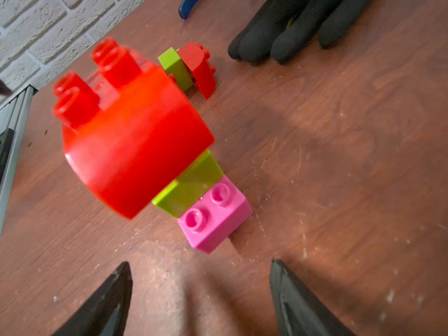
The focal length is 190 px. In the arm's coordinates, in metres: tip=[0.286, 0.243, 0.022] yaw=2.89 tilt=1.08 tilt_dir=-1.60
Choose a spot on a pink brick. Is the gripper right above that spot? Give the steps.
Pink brick: pixel (216, 215)
Where the gripper would land: (213, 274)
Error right in the picture: about 0.016 m
Error up in the picture: about 0.019 m
Picture right, in the arm's axes = (cos(yaw), sin(yaw)) = (cos(2.89), sin(2.89)) = (-0.969, 0.249)
Picture up, in the arm's axes = (-sin(yaw), cos(yaw)) = (-0.249, -0.969)
Move = error right * picture right + error up * picture up = 0.016 * (-0.969, 0.249) + 0.019 * (-0.249, -0.969) = (-0.020, -0.014) m
New position = tip + move = (0.286, 0.243) + (-0.020, -0.014) = (0.266, 0.229) m
Length of the move = sqrt((-0.020)^2 + (-0.014)^2) = 0.024 m
Lined up (within 0.02 m)? 0.024 >= 0.02, so no
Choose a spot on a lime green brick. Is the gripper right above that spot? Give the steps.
Lime green brick: pixel (190, 185)
Where the gripper would land: (213, 274)
Error right in the picture: about 0.008 m, after correcting for the viewing angle (in raw pixels, the point is left of the landing spot)
Error up in the picture: about 0.028 m
Picture right, in the arm's axes = (cos(yaw), sin(yaw)) = (cos(2.89), sin(2.89)) = (-0.969, 0.249)
Picture up, in the arm's axes = (-sin(yaw), cos(yaw)) = (-0.249, -0.969)
Move = error right * picture right + error up * picture up = 0.008 * (-0.969, 0.249) + 0.028 * (-0.249, -0.969) = (-0.015, -0.025) m
New position = tip + move = (0.286, 0.243) + (-0.015, -0.025) = (0.271, 0.218) m
Length of the move = sqrt((-0.015)^2 + (-0.025)^2) = 0.029 m
Lined up (within 0.02 m)? 0.029 >= 0.02, so no
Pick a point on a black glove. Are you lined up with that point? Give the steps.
Black glove: pixel (286, 35)
Where the gripper would land: (213, 274)
Error right in the picture: about 0.073 m
Error up in the picture: about 0.153 m
Picture right, in the arm's axes = (cos(yaw), sin(yaw)) = (cos(2.89), sin(2.89)) = (-0.969, 0.249)
Picture up, in the arm's axes = (-sin(yaw), cos(yaw)) = (-0.249, -0.969)
Move = error right * picture right + error up * picture up = 0.073 * (-0.969, 0.249) + 0.153 * (-0.249, -0.969) = (-0.109, -0.130) m
New position = tip + move = (0.286, 0.243) + (-0.109, -0.130) = (0.177, 0.113) m
Length of the move = sqrt((-0.109)^2 + (-0.130)^2) = 0.170 m
Lined up (within 0.02 m)? 0.170 >= 0.02, so no
